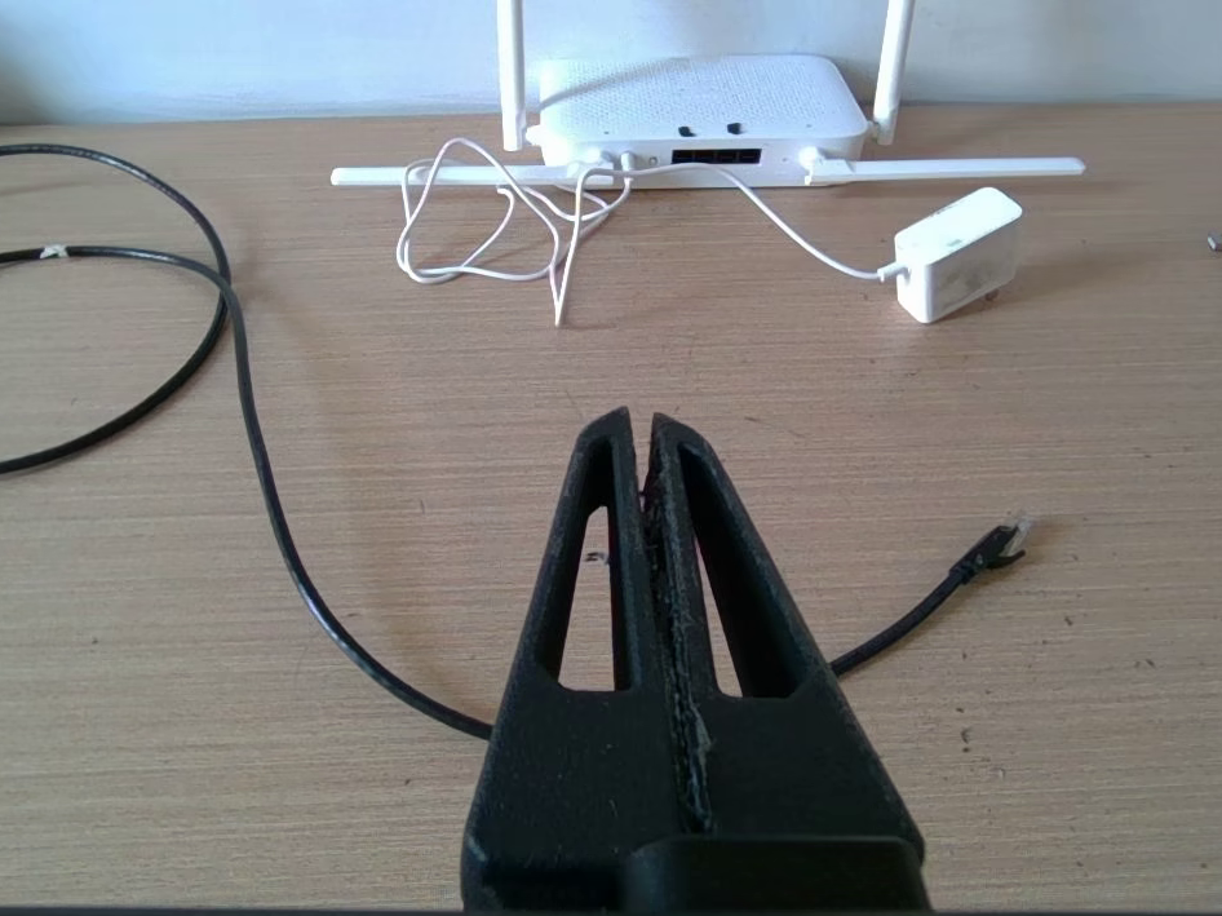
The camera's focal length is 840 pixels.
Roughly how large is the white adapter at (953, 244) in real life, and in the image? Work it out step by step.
True size ≈ 5.3 cm
Endpoints: (935, 211), (982, 297)
Size in the image = √((982 - 935)² + (297 - 211)²) = 98 px
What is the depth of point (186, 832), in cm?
27.1
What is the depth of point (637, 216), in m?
0.497
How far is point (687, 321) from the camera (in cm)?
43.6
